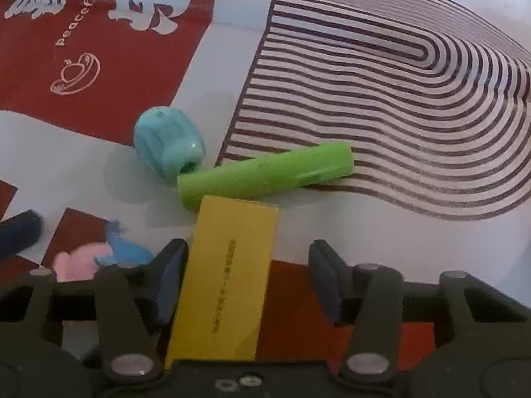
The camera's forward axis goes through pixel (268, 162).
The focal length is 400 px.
From the gripper camera's point of view, where exactly is the teal sharpener? Please answer with x, y, z in centimetres using the axes x right, y down, z forward.
(-3.9, -0.4, 18.4)

Output the position of the green tube relative to the camera: x, y, z in centimetres, axes x right, y down, z forward.
(0.7, 0.8, 18.0)

